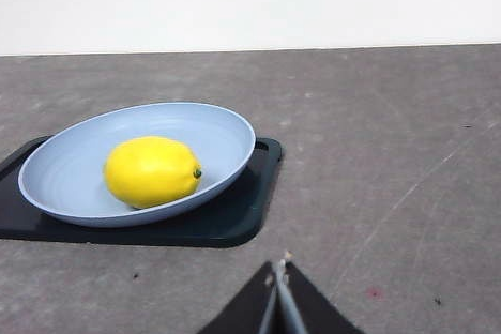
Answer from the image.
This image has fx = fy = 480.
- Teleop here, how wide is the lemon so I can set the jaws (cm)?
= 6.8
- What distance is the lemon from the camera at (cm)?
= 35.0
- Depth to the plate, please. In cm, please.
= 41.7
